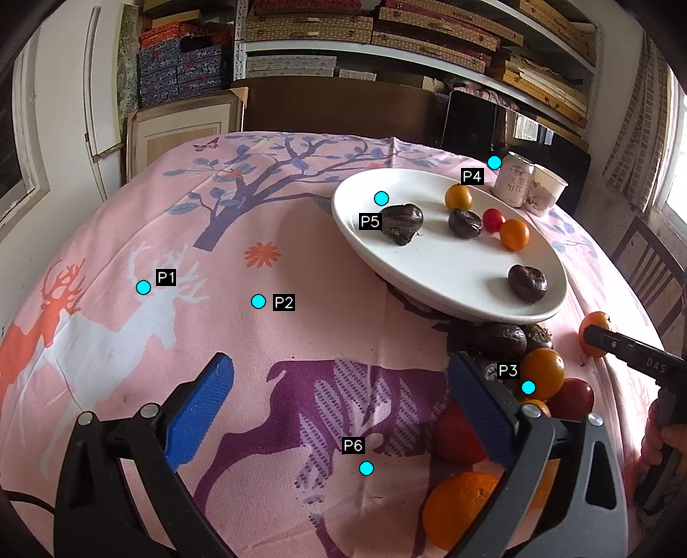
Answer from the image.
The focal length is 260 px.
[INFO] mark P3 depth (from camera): 12.8 cm.
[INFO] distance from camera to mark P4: 96.6 cm.
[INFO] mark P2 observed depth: 18.5 cm.
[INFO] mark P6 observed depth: 11.2 cm.
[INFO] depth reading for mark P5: 29.5 cm.
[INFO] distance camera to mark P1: 17.4 cm.
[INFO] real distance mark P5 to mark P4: 104.2 cm.
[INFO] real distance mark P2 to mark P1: 10.5 cm.
